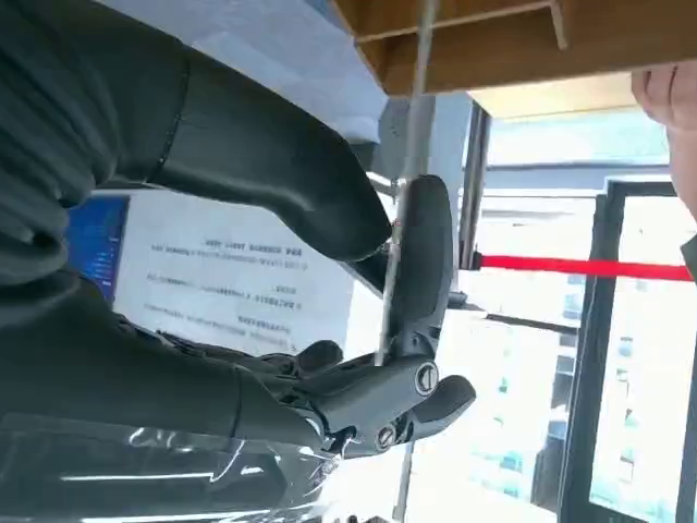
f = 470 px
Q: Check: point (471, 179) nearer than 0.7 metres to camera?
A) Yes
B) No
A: B) No
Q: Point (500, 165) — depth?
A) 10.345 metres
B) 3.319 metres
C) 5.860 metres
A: B) 3.319 metres
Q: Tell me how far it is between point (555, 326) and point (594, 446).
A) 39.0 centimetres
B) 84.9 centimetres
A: B) 84.9 centimetres
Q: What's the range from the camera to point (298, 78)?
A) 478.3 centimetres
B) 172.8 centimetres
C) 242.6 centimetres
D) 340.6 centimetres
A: C) 242.6 centimetres
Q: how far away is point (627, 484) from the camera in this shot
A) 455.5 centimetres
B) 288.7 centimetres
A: B) 288.7 centimetres
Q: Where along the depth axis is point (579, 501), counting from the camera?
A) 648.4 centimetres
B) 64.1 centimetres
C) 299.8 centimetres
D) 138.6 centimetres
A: C) 299.8 centimetres
